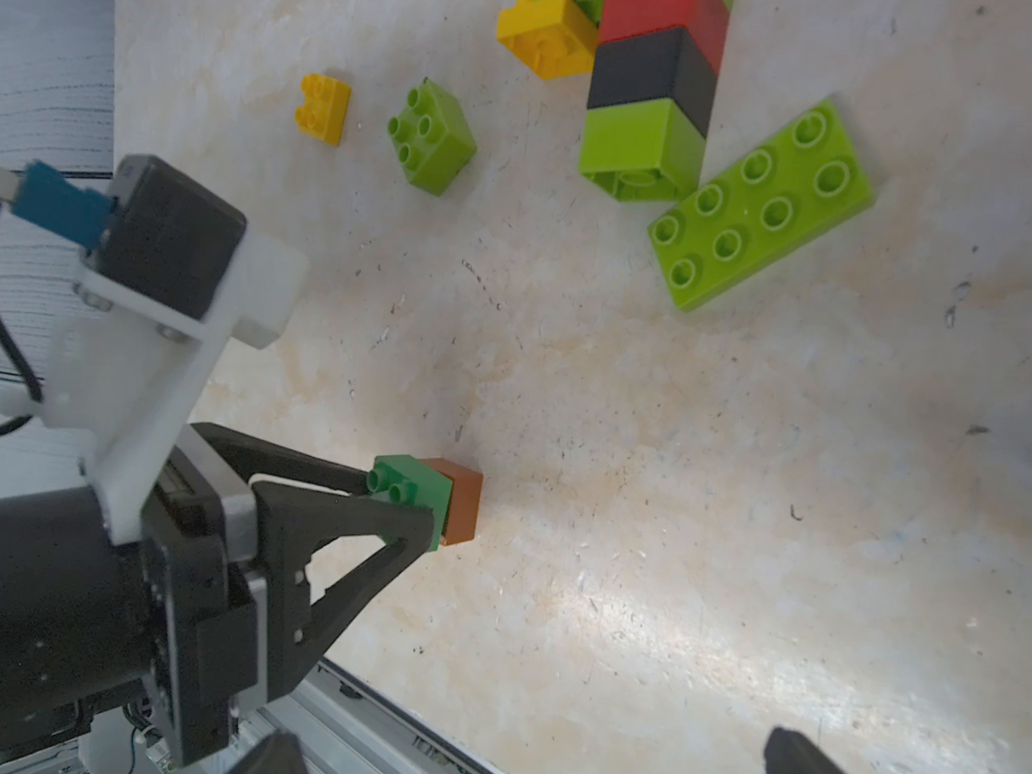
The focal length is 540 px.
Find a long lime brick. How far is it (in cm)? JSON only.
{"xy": [760, 205], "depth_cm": 16.9}
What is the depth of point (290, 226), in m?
0.35
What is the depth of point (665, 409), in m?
0.20
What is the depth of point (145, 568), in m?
0.14
